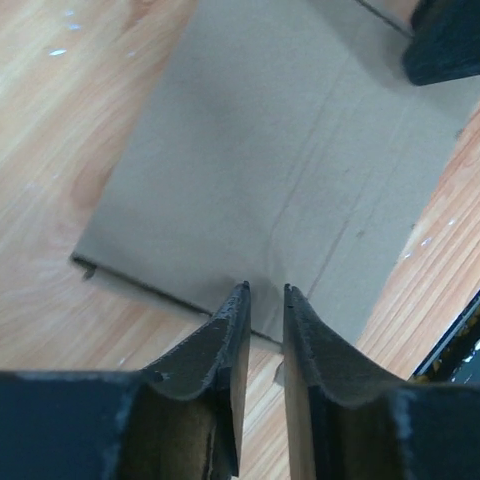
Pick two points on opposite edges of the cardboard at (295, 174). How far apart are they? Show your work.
True size ≈ 12.1 cm
Opposite edges: (149, 101), (409, 231)
Apparent size = √((409 - 149)² + (231 - 101)²) = 291 px
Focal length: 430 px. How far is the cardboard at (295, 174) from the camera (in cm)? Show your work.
Distance from the camera = focal length × true size / apparent size = 430 × 12.1 / 291 = 17.9 cm
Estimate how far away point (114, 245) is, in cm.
15.4
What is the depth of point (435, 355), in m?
0.228
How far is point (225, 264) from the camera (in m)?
0.160
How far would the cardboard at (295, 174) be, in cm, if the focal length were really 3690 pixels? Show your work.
Distance from the camera = focal length × true size / apparent size = 3690 × 12.1 / 291 = 153.4 cm
